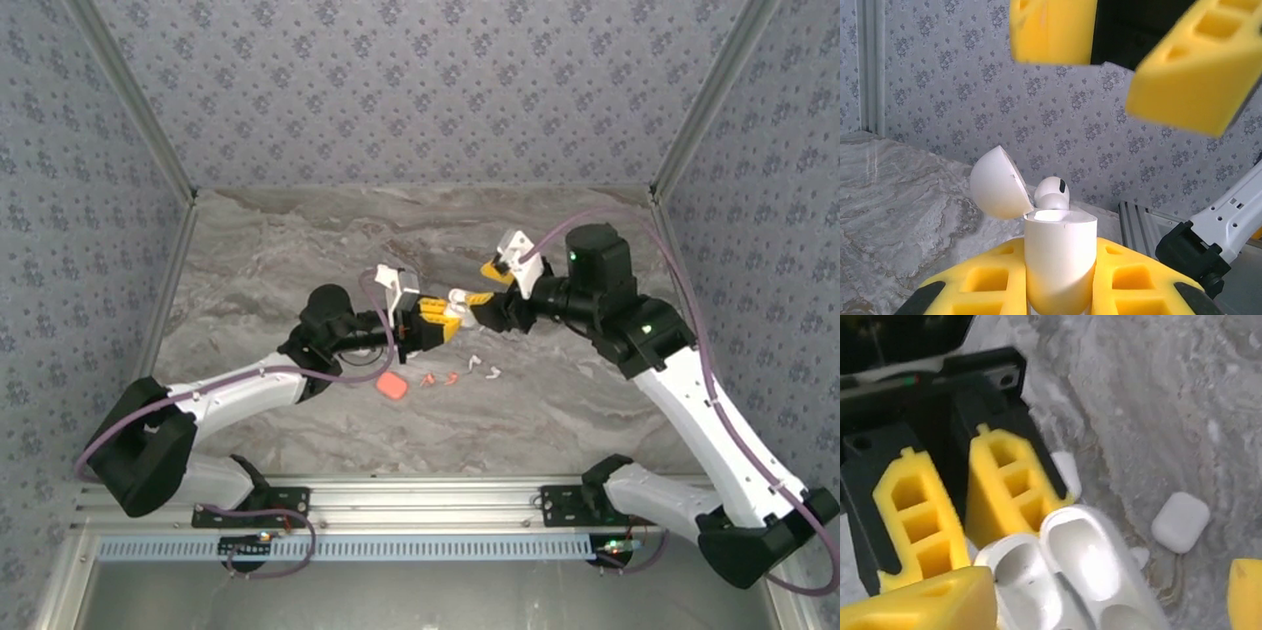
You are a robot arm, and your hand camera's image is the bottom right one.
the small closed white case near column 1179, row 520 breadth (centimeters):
5
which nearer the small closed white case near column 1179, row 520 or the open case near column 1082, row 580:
open case
